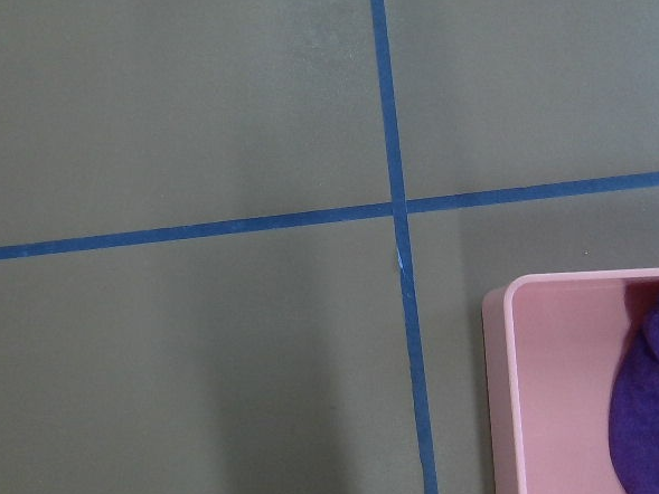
Find the distance between the point at (251, 31) and the camera. Measure in centimeters. Round it. Reply in plain English. Roughly 40 centimeters.
Say the depth of the point at (300, 362). Measure in centimeters. Round it. Reply in plain English. The point at (300, 362) sits about 38 centimeters away.
I need to know: is the point at (645, 9) over 30 centimeters from the camera? Yes.
Depth reading at the point at (311, 77) (centimeters)? Round it. Reply in plain English. 39 centimeters from the camera.
Estimate depth: the point at (311, 57). Measure in centimeters. Round it. Reply in plain English. Maybe 39 centimeters.
